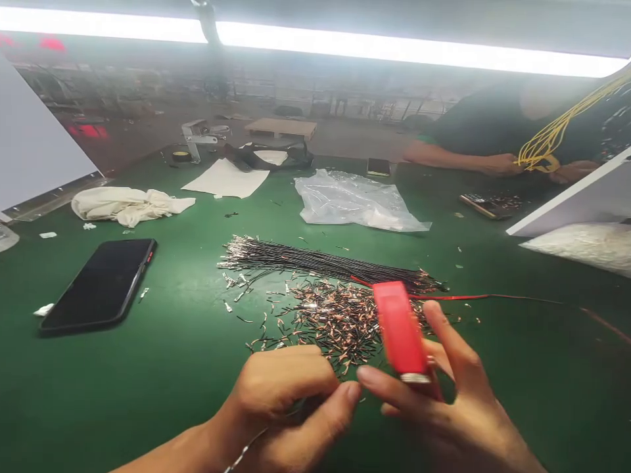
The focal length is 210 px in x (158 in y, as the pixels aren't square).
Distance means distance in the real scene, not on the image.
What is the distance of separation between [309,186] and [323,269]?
0.847 ft

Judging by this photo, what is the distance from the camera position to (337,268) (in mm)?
332

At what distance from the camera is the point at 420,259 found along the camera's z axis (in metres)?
0.39

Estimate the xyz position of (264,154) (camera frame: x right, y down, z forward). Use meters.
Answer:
(-0.173, -0.367, 0.680)

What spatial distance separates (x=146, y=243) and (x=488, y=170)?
37.51 inches

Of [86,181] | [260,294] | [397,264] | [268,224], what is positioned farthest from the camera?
[86,181]

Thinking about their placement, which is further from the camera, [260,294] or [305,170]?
[305,170]

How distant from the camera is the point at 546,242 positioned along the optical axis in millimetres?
434

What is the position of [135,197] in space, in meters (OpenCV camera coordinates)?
(-0.343, -0.099, 0.373)

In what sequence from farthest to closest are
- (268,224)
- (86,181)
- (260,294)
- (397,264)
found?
(86,181), (268,224), (397,264), (260,294)

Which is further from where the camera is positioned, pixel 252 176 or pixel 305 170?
pixel 305 170

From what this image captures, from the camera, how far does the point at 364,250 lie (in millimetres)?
385

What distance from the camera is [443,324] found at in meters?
0.16

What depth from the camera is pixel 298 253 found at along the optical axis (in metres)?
0.34

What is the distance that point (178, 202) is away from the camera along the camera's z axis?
0.42 m

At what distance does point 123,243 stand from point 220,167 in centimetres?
41.3

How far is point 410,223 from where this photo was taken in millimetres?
416

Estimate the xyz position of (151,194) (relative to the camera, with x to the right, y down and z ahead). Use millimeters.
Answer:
(-329, -112, 393)

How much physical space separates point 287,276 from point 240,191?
329 millimetres

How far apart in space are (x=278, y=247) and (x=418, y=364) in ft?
0.91

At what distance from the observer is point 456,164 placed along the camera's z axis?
0.73 metres

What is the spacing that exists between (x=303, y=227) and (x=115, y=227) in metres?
0.35

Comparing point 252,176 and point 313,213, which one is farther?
point 252,176
